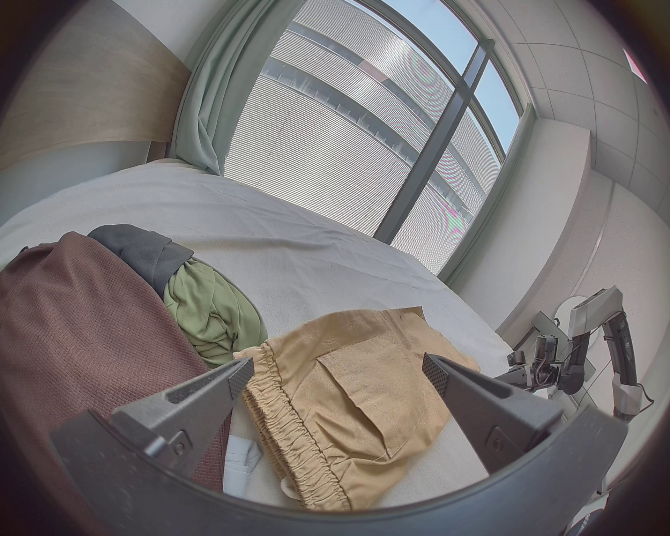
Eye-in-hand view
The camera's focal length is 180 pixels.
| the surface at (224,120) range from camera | 0.64 meters |
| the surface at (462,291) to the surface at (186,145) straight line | 2.66 meters |
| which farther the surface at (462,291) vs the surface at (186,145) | the surface at (462,291) |
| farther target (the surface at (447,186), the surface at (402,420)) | the surface at (447,186) |
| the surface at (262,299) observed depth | 0.26 meters |
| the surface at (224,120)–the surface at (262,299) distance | 0.97 meters |
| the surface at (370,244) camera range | 1.03 meters |
